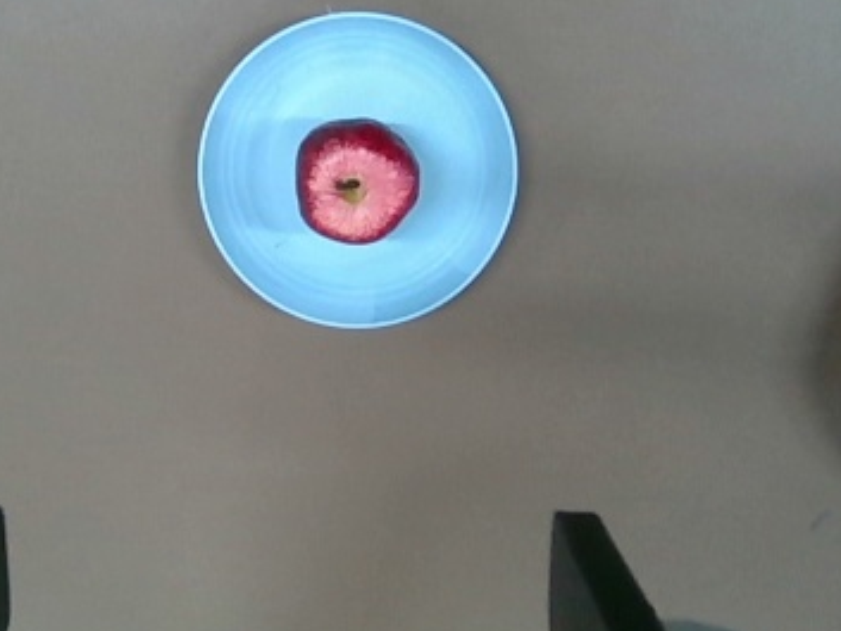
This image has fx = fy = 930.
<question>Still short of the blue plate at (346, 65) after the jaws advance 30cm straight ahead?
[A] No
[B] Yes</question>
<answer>B</answer>
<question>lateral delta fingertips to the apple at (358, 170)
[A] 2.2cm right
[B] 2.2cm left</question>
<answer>A</answer>
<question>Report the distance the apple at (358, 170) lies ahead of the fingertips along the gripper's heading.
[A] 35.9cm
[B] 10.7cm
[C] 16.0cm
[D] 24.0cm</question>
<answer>A</answer>
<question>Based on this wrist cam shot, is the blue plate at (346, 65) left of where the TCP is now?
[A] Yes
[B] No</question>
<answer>B</answer>
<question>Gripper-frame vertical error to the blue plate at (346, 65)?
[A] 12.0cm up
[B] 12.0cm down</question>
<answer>A</answer>
